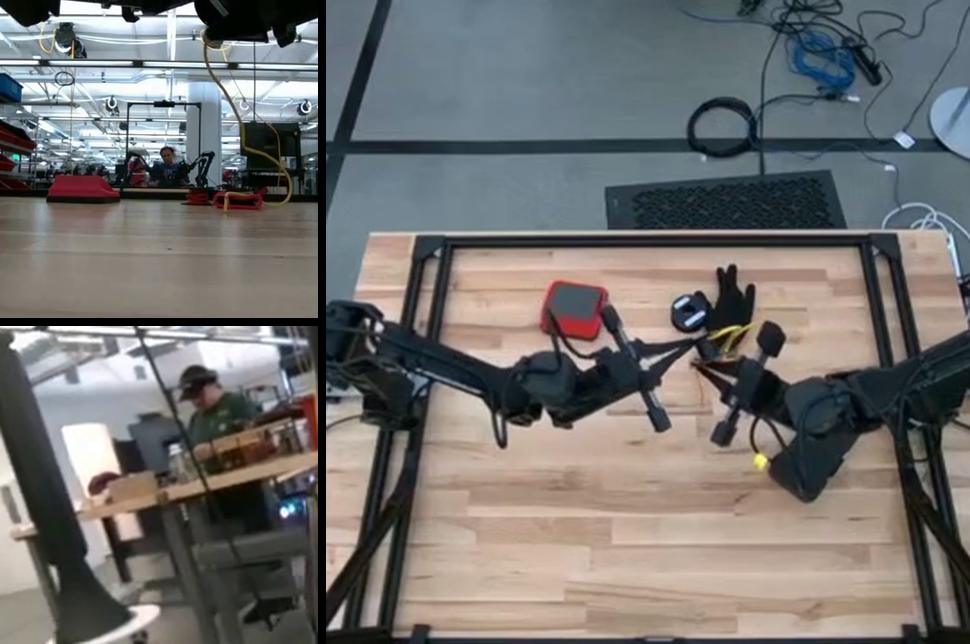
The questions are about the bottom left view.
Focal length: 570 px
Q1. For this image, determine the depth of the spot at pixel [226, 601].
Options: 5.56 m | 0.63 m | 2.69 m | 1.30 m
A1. 2.69 m

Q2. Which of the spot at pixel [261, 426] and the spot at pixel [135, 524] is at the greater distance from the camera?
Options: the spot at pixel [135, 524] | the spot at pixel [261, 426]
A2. the spot at pixel [135, 524]

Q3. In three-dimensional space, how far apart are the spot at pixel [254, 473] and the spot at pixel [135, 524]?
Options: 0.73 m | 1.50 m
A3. 1.50 m

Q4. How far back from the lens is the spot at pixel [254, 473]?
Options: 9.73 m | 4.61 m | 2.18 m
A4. 2.18 m

